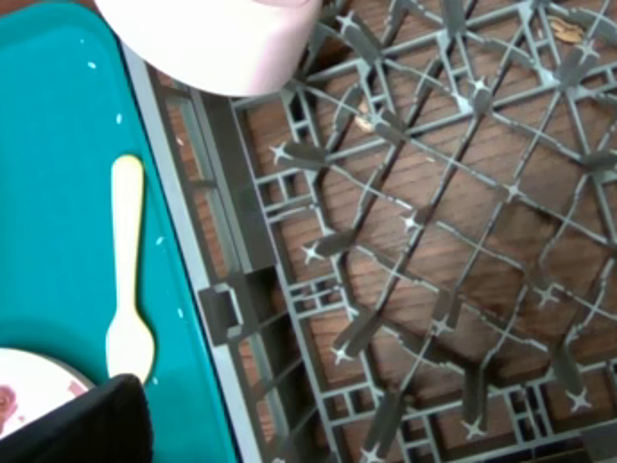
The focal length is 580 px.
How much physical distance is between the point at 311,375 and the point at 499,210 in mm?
158

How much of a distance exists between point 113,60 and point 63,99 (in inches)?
1.90

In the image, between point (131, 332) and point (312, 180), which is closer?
point (312, 180)

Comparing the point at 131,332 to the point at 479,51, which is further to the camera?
the point at 131,332

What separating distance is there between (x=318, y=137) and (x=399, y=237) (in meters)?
0.082

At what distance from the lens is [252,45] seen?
0.282 metres

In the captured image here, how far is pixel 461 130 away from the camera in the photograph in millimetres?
350

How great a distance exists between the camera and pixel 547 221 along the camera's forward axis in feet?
1.113

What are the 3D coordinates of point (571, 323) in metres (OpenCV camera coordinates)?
(0.160, 0.057, 0.338)

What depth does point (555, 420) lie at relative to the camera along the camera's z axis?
34.3 cm

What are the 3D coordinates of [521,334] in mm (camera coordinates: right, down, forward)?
(131, 64, 348)

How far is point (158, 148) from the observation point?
1.000 feet

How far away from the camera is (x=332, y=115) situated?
14.60 inches

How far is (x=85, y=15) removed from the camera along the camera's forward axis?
41.4cm

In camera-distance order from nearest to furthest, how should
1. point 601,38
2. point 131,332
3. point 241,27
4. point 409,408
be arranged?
point 241,27 < point 601,38 < point 409,408 < point 131,332

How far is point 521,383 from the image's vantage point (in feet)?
1.134

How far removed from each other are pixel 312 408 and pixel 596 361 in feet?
0.581

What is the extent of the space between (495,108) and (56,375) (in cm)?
34.1

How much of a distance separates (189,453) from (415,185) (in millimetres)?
239

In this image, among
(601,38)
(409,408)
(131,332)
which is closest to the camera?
(601,38)

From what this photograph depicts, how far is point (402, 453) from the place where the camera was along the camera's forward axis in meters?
0.368

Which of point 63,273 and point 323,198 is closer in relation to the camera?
point 323,198

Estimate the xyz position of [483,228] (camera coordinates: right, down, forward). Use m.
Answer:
(0.110, -0.002, 0.353)
